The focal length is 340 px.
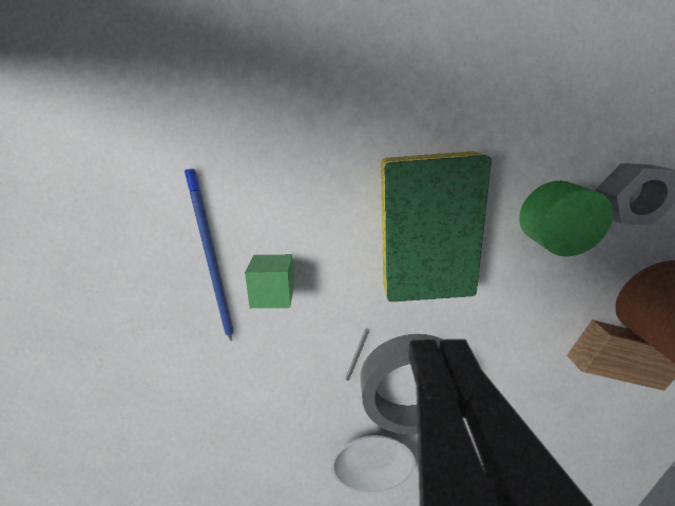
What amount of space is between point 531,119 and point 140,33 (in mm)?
253

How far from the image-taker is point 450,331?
0.298 metres

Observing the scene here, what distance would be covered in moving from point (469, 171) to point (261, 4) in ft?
0.526

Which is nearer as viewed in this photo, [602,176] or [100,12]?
[100,12]

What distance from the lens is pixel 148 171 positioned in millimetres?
237

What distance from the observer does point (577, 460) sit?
1.223 ft

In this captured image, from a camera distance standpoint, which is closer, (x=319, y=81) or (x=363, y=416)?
(x=319, y=81)

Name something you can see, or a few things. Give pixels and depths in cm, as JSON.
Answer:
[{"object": "block", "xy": [270, 280], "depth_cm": 24.0}, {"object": "pen", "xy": [209, 250], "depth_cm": 25.5}, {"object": "sponge", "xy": [432, 224], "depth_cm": 22.9}, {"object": "nut", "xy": [649, 196], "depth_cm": 24.2}, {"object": "cylinder", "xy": [565, 217], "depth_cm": 22.5}]

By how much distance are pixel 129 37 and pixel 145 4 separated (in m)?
0.021

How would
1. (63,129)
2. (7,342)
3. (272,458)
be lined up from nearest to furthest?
(63,129), (7,342), (272,458)

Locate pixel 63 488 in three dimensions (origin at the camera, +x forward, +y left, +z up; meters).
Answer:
(0.379, 0.307, -0.265)

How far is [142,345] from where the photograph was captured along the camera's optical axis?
299 mm

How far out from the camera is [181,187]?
0.794 feet

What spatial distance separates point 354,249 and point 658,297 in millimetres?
231

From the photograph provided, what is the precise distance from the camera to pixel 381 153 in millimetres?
234

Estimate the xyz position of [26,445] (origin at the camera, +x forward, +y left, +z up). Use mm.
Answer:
(350, 321, -199)

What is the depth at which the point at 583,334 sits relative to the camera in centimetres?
29.8

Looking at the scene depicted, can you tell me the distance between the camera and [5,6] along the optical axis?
0.646ft
